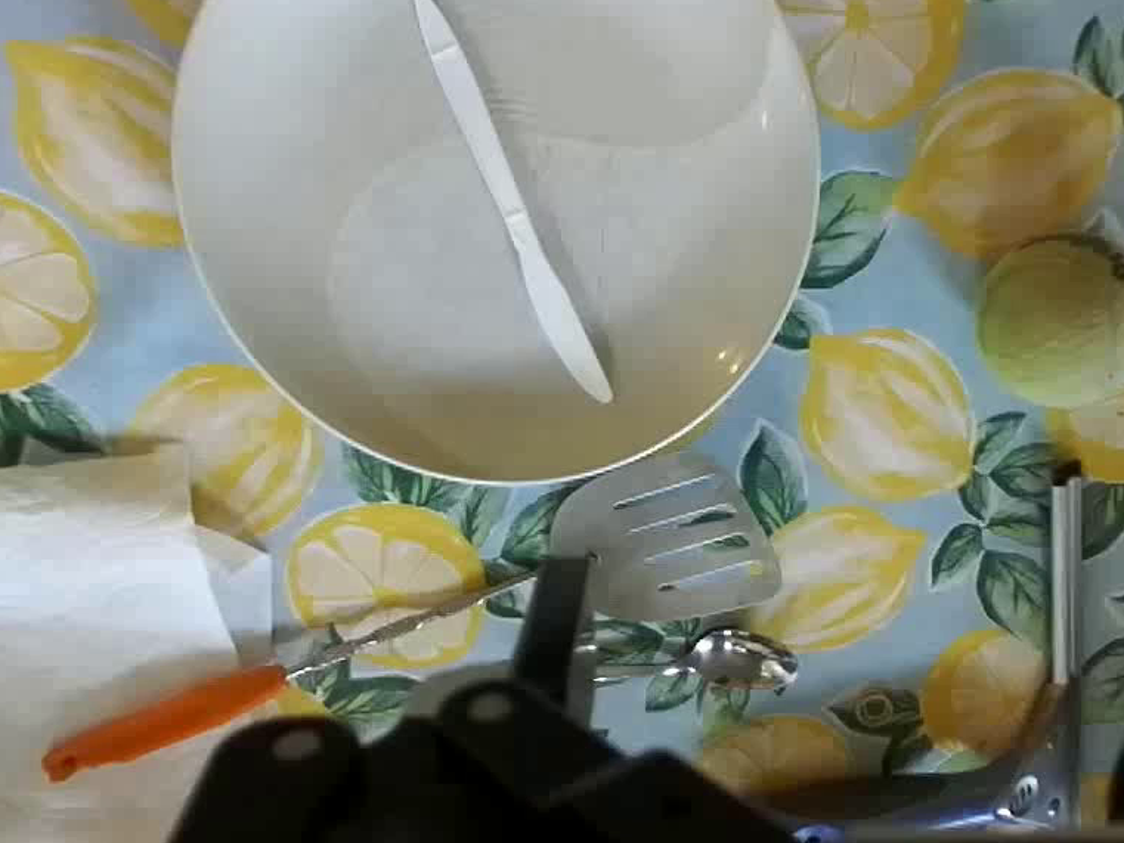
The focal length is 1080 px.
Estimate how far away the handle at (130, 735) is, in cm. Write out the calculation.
Physical span ≈ 10.0 cm
Edge pixels: (45, 768), (284, 676)
Apparent span = √((284 - 45)² + (768 - 676)²) = 256 px
Distance = focal length · physical span / apparent span = 1080 · 10.0 / 256 = 42.2 cm
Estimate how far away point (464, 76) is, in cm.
37.1
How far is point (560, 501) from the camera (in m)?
0.444
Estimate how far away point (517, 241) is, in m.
0.394
